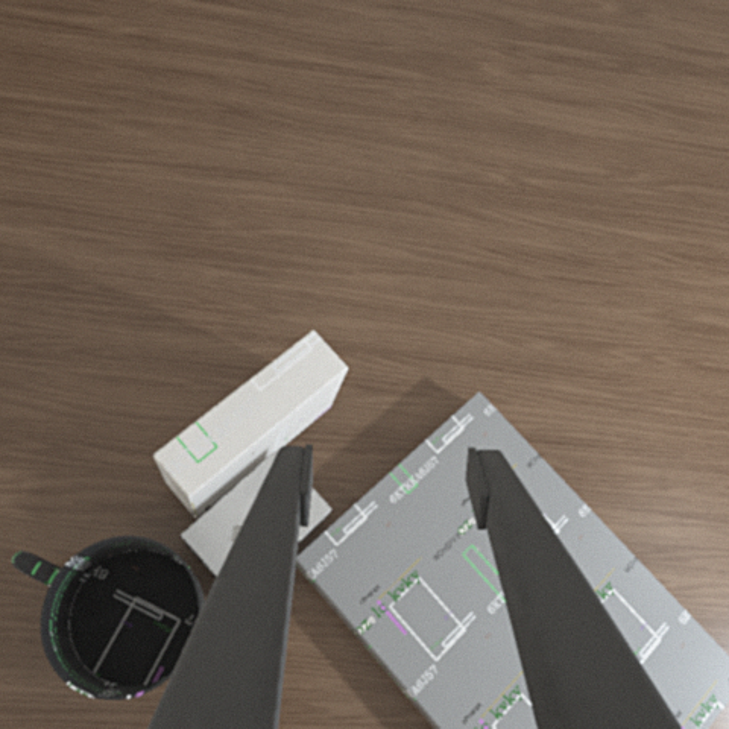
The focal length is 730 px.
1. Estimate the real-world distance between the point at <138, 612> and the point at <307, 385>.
roughly 17.4cm
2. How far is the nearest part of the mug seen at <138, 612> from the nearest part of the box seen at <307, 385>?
roughly 2.6cm
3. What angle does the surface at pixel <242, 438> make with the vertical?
roughly 89°
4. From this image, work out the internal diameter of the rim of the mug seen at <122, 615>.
roughly 7.8cm
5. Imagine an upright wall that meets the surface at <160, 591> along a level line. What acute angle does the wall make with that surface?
roughly 90°
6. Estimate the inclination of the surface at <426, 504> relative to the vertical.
roughly 90°
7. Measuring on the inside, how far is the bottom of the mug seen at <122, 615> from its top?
roughly 6.9cm
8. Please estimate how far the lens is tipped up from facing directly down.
roughly 22°
